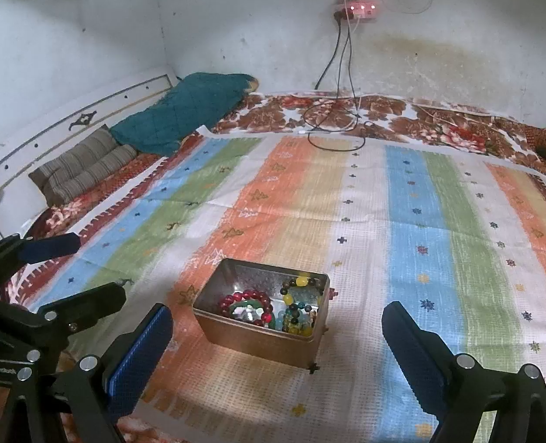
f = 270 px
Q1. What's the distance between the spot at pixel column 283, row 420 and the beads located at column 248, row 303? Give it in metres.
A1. approximately 0.171 metres

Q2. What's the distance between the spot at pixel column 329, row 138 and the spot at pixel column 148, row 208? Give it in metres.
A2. approximately 0.556 metres

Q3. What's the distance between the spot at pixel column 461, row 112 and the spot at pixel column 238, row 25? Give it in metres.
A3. approximately 1.033 metres

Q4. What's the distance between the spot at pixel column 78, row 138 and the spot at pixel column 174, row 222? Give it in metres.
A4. approximately 0.719 metres

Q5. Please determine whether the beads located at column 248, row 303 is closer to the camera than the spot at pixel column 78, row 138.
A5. yes

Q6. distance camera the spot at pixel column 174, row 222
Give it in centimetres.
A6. approximately 53.2 centimetres

